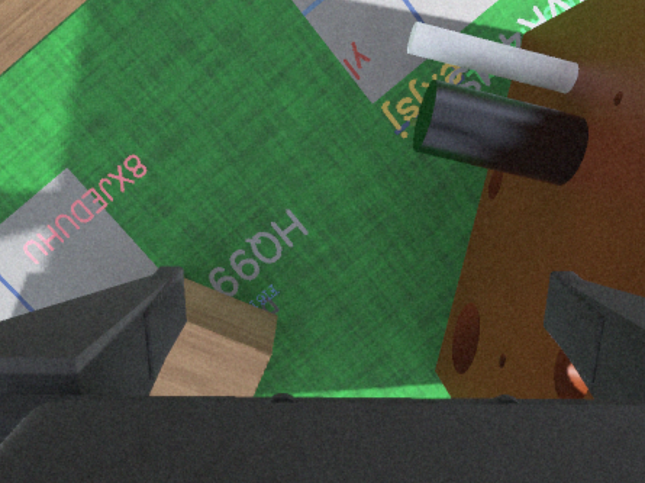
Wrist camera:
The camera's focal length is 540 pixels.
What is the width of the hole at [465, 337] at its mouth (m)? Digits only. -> 0.04
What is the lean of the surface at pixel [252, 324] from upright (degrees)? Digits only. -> 0
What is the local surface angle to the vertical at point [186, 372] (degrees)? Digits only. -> 90
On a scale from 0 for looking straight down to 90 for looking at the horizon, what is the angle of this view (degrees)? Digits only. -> 9
